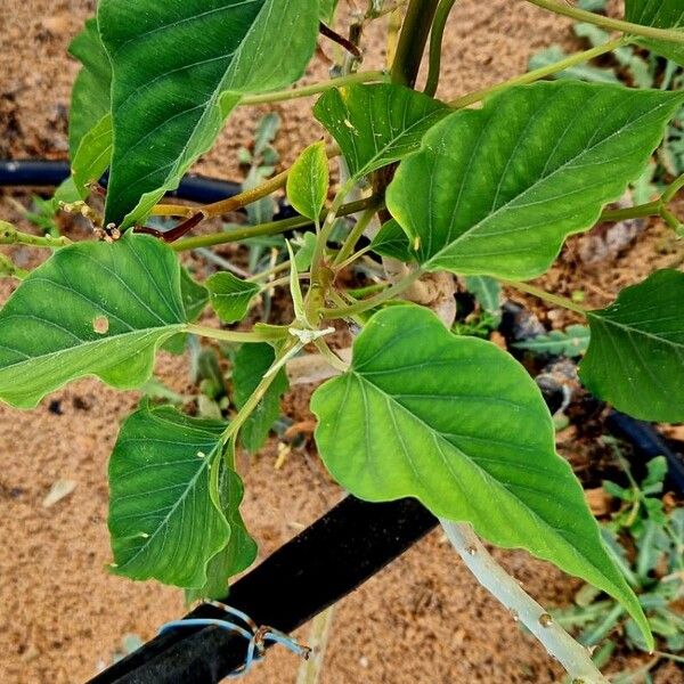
Question: width of the green stem @ (260, 228)? Reply in plain English.
Answer: I'd say 0.6 centimetres.

Question: Compare the depth of the green stem @ (260, 228) and the green leaf @ (459, 442). Which is farther? Reply in plain English.
Answer: My answer is the green stem.

Question: What size is the green leaf @ (459, 442) along its longest edge? Reply in plain English.
Answer: Estimated 16.0 centimetres.

Question: Measure the green leaf @ (459, 442) to the green stem @ (260, 228), straight line. Reply in plain English.
Answer: Looks like 19.0 centimetres.

